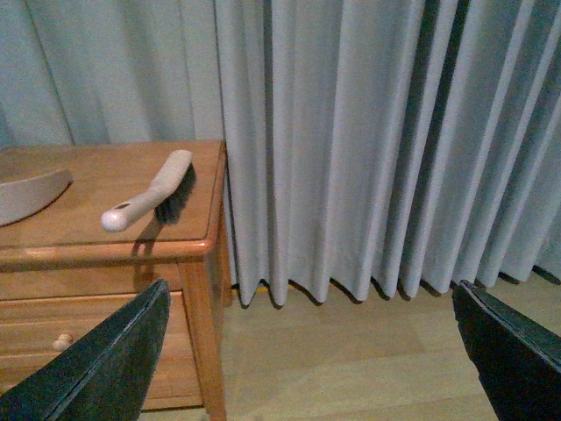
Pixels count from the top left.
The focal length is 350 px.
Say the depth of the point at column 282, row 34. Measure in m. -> 0.647 metres
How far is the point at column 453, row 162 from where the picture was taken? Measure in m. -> 0.874 metres
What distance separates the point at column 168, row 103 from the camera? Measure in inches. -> 29.0 inches
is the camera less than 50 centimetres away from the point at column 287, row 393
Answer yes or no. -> no
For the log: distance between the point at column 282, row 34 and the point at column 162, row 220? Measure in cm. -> 41.4 centimetres
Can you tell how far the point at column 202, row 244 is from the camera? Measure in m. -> 0.450 metres
